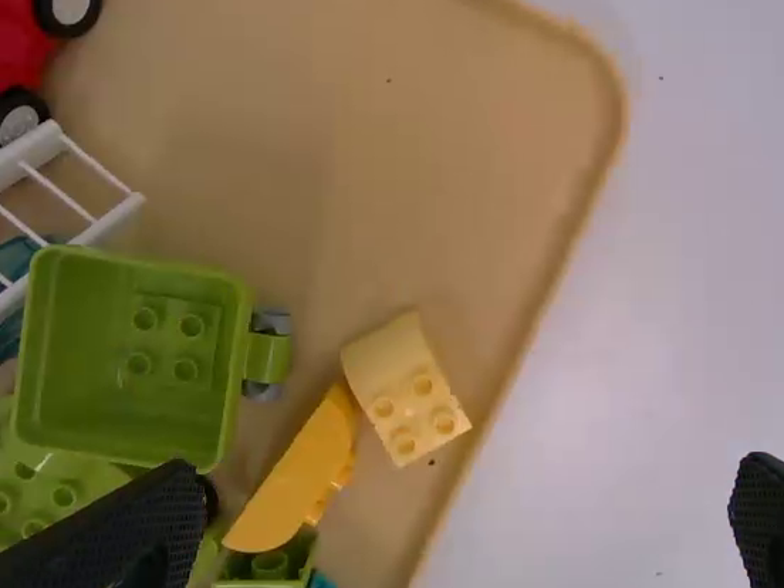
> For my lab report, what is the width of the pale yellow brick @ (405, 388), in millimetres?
33
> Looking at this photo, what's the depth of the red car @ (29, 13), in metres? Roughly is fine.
0.18
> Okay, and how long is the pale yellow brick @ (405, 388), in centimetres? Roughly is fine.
5
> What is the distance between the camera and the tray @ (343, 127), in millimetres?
213
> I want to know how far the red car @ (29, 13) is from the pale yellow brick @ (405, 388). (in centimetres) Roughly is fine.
18
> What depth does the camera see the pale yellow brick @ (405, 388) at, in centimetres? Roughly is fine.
20
